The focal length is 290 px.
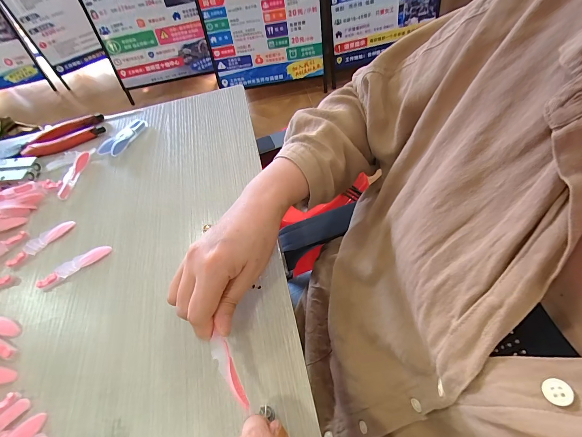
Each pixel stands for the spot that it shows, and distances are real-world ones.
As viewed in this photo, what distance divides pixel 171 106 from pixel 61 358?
14.37 inches

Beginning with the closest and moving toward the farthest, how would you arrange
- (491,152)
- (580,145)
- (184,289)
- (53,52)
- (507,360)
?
(580,145) < (507,360) < (491,152) < (184,289) < (53,52)

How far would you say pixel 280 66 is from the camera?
1565 mm

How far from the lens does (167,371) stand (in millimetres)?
254

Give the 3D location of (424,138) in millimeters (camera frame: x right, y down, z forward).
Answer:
(117, -70, 255)

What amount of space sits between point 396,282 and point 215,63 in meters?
1.618

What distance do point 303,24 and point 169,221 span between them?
1521mm

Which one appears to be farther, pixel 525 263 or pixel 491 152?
pixel 491 152

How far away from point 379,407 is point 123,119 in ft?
1.721

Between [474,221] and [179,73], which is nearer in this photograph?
[474,221]

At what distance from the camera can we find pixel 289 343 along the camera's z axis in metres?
0.256

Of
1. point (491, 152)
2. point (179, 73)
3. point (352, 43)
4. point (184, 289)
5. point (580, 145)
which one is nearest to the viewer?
point (580, 145)

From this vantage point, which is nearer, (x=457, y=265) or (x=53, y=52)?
(x=457, y=265)

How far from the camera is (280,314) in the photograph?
0.888 ft

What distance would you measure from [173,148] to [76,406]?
12.00 inches

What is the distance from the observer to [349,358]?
1.032 ft

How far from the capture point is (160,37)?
1654 millimetres

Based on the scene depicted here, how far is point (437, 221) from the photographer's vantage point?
20.4 centimetres

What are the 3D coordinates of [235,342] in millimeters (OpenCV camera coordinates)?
(-50, 111, 262)

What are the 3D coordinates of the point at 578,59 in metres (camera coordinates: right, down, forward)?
(0.134, -0.074, 0.136)

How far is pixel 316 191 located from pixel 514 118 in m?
0.180

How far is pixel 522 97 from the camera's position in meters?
0.174

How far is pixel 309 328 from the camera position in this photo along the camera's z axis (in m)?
0.393
